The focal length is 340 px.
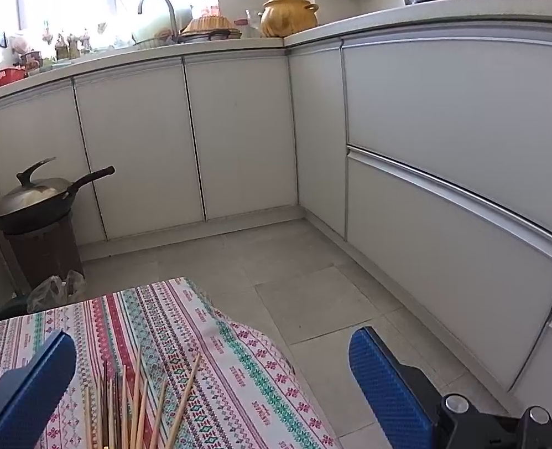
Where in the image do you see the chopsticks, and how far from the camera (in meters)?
(134, 444), 0.310 meters

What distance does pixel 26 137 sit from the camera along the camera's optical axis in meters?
0.962

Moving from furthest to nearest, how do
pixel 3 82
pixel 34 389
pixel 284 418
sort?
pixel 3 82
pixel 284 418
pixel 34 389

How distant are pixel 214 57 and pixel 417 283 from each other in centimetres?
100.2

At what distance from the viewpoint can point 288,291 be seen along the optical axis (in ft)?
3.471

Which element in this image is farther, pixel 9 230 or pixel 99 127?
pixel 99 127

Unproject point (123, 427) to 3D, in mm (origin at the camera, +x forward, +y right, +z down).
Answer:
(326, -174, 245)

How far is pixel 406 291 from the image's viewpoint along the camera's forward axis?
2.870 ft

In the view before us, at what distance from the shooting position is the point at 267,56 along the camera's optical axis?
1.198 metres

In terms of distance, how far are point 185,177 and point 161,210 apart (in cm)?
16.2

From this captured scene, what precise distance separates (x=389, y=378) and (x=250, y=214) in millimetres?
1346

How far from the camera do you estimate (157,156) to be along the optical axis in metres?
1.189

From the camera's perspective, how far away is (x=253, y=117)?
126.7 cm

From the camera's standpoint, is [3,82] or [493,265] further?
[3,82]

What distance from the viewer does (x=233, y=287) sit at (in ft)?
3.565

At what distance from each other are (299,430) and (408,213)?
2.023ft

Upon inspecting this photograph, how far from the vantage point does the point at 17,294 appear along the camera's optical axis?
0.846m

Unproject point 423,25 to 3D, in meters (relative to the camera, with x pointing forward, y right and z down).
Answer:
(0.582, 0.330, -0.412)
